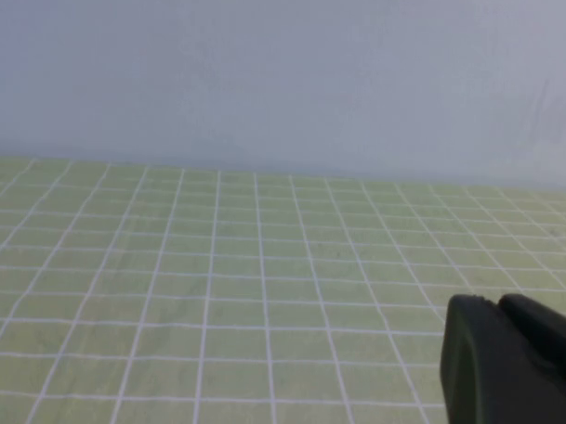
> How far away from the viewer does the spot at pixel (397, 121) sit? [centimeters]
Approximately 75.7 cm.
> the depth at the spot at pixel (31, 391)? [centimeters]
I'd estimate 38.7 cm.
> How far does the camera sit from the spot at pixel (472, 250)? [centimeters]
63.3 cm, roughly.
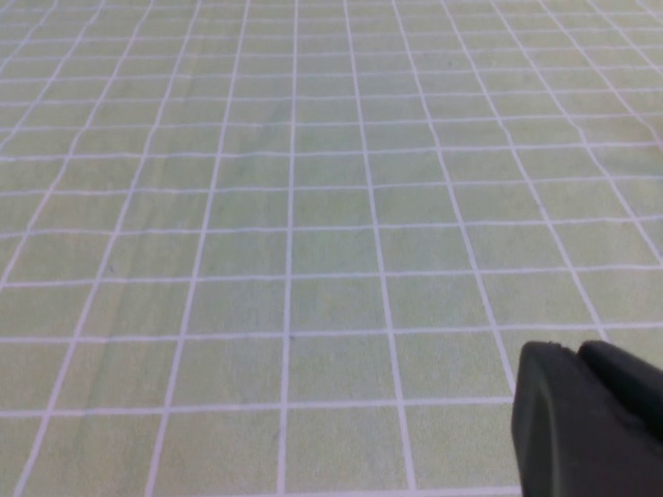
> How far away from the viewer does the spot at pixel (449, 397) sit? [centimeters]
Approximately 28.8 cm.
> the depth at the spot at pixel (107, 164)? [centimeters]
I'd estimate 44.6 cm.
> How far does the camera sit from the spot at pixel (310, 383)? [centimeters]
29.6 cm, roughly.
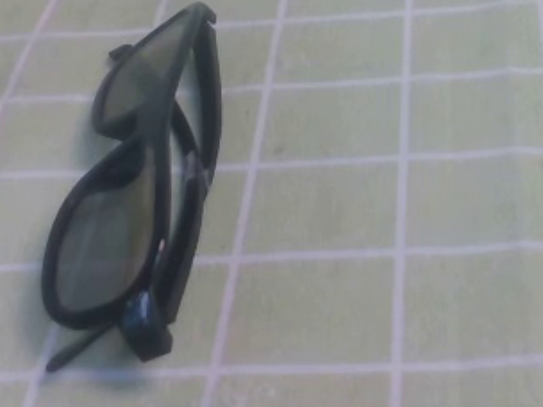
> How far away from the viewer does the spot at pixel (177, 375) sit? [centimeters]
Approximately 29.0 cm.
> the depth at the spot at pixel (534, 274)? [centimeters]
I'd estimate 29.1 cm.
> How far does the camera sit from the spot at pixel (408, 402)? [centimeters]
27.0 cm, roughly.
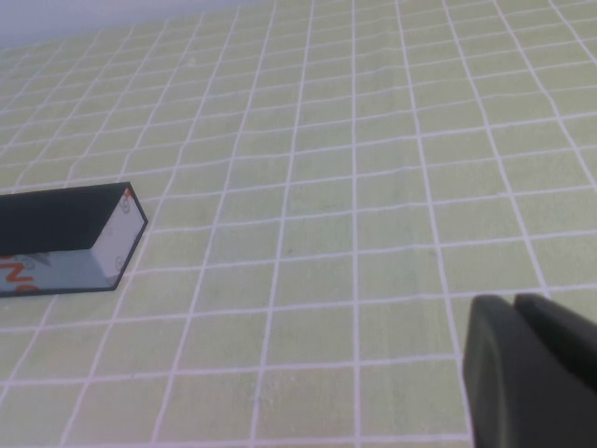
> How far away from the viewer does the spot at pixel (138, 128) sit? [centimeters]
Approximately 51.2 cm.
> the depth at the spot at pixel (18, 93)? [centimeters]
I'd estimate 63.7 cm.
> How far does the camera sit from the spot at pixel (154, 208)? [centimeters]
41.1 cm, roughly.
